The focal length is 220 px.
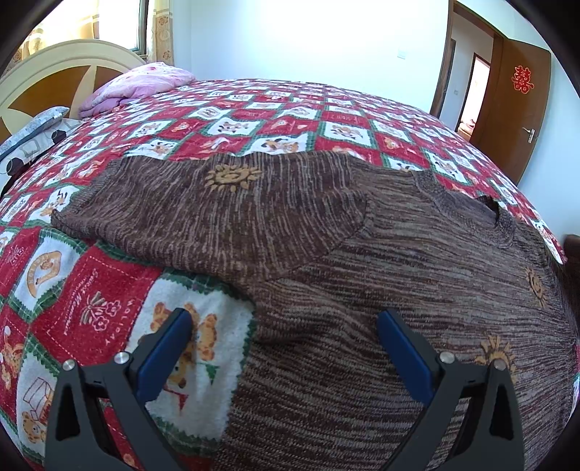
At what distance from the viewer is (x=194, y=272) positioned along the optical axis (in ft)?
0.40

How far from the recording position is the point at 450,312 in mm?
106

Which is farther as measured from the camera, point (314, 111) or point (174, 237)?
point (314, 111)

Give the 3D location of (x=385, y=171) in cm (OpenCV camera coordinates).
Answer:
(11.2, -8.4, 21.7)

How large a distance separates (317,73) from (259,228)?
2099 millimetres

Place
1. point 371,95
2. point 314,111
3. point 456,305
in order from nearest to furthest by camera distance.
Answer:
point 456,305
point 314,111
point 371,95

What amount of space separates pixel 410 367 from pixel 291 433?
5.5 centimetres

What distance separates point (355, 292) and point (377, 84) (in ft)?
7.30

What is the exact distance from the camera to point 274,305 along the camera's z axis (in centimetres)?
9.5

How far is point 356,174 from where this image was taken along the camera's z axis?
0.20m

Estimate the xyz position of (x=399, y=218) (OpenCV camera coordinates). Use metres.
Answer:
(0.094, -0.023, 0.161)

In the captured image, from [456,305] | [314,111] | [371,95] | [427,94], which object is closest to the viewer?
[456,305]

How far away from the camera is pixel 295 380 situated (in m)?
0.08

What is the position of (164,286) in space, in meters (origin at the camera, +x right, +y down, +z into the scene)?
(-0.069, 0.023, 0.114)

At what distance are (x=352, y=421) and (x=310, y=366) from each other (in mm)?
33

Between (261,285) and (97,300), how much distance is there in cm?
11.1

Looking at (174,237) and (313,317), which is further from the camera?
(174,237)

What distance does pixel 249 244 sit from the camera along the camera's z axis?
13.6 centimetres

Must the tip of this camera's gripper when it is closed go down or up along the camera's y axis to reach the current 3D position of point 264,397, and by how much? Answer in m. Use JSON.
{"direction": "down", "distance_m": 0.029}

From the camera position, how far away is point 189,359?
8.8 cm

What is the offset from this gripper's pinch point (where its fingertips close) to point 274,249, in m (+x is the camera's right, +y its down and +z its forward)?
(-0.005, -0.034, 0.003)

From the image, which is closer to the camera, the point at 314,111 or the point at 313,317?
the point at 313,317

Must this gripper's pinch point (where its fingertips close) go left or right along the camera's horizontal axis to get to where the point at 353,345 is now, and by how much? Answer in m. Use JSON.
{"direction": "right", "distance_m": 0.032}

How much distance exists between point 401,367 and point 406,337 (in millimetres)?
13

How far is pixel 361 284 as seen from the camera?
0.12 meters

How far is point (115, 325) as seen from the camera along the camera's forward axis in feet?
0.31

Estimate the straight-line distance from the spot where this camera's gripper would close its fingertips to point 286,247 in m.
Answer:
0.04
